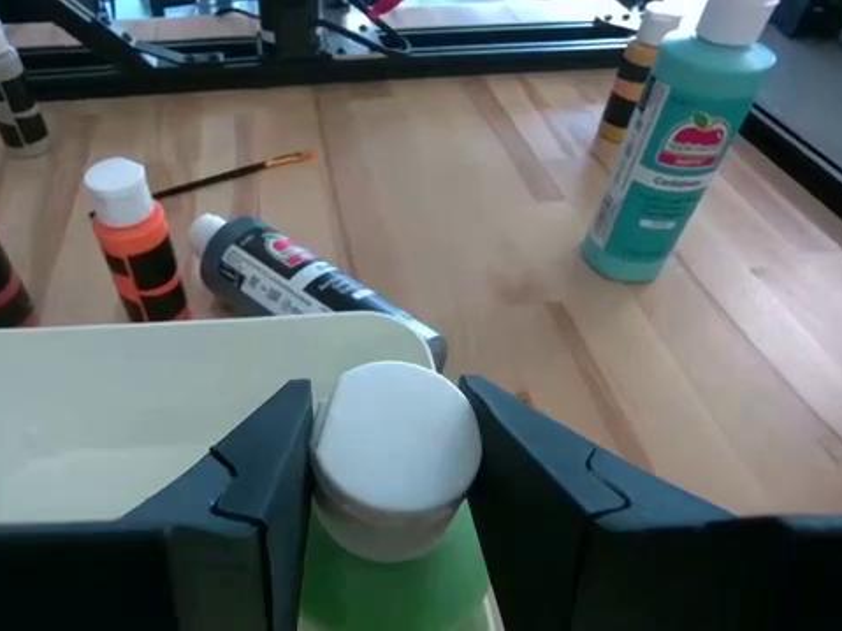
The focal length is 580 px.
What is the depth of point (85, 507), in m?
0.250
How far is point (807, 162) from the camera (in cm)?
42.1
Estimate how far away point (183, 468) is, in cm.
26.5
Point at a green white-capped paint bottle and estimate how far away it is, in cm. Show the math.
Pixel: (716, 62)
Edge pixels: (639, 109), (723, 153)
Apparent span = sqrt((723 - 639)^2 + (153 - 109)^2) = 95 px
Physical span ≈ 4.6 cm
Distance = focal length * physical span / apparent span = 580 * 4.6 / 95 = 28.1 cm
